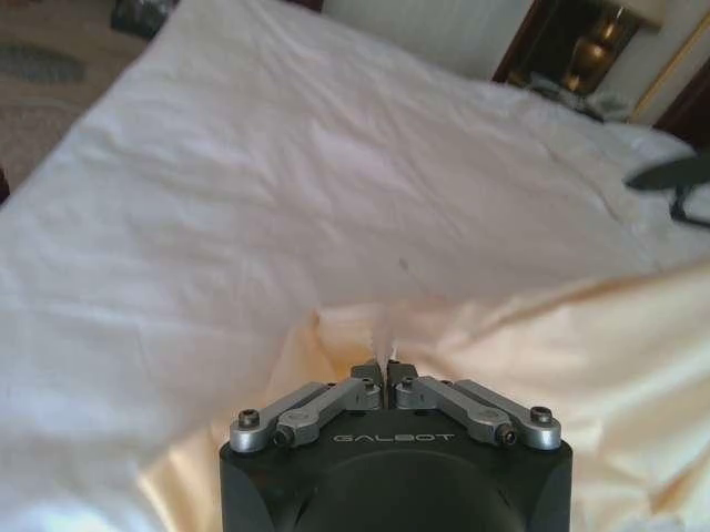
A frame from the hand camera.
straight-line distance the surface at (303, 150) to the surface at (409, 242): 22.6 cm.
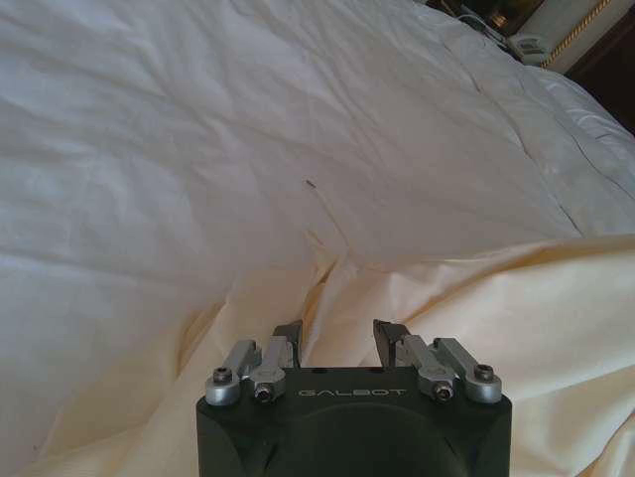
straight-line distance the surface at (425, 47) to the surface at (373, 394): 117.2 cm.
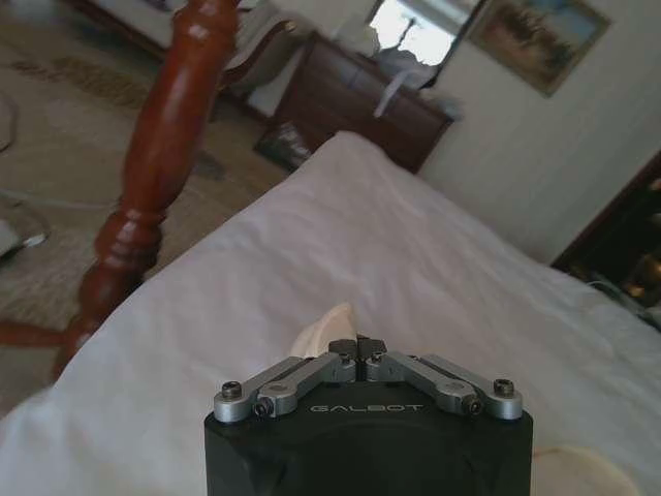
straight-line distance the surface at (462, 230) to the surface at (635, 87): 280.4 cm.
